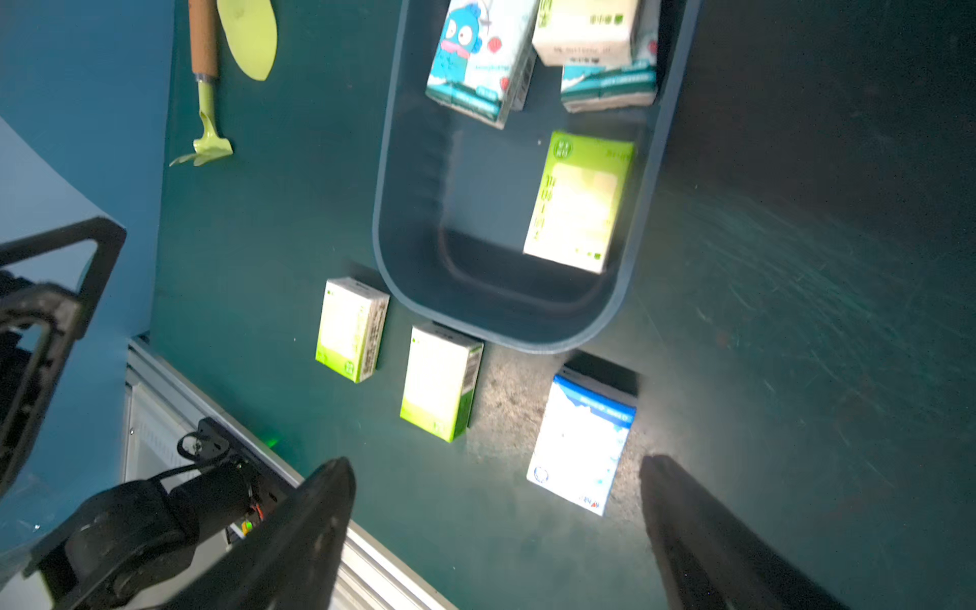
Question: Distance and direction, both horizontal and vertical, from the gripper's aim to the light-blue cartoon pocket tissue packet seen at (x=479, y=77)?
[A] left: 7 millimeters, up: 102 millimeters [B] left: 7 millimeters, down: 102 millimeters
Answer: [A]

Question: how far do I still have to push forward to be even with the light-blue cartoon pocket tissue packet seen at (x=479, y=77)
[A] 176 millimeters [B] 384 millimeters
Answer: [A]

